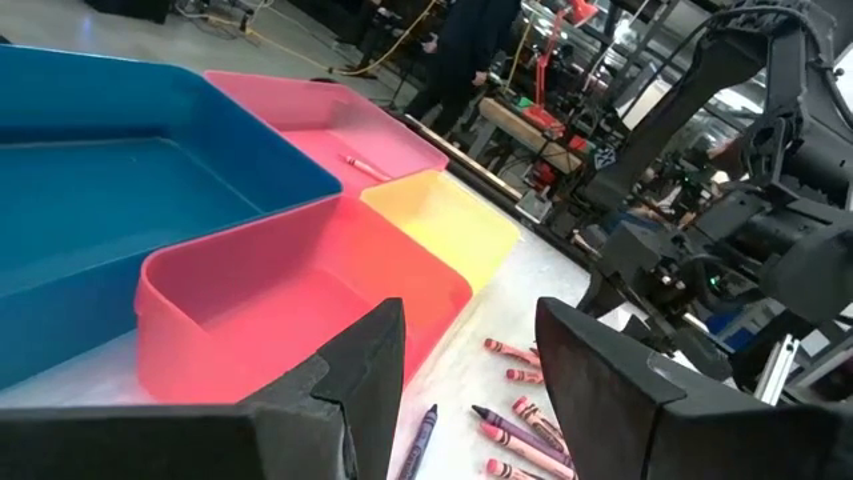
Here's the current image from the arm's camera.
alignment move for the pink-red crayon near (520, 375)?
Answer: right by 0.070 meters; down by 0.187 meters
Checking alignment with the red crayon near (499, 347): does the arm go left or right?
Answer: right
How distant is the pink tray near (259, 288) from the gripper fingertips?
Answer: 0.226 meters
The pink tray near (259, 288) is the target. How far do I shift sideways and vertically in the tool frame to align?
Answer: left by 0.129 meters; down by 0.074 meters
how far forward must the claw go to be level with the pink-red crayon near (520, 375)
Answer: 0.228 meters
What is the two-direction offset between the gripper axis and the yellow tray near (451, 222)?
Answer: right by 0.014 meters; down by 0.102 meters
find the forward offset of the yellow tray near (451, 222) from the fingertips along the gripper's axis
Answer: 0.423 meters
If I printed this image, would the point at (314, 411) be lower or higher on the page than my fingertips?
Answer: lower
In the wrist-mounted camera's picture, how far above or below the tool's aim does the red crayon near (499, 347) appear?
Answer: down by 0.176 meters
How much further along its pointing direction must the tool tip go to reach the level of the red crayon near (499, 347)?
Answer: 0.256 meters
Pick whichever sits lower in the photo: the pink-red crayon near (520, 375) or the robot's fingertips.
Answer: the pink-red crayon near (520, 375)
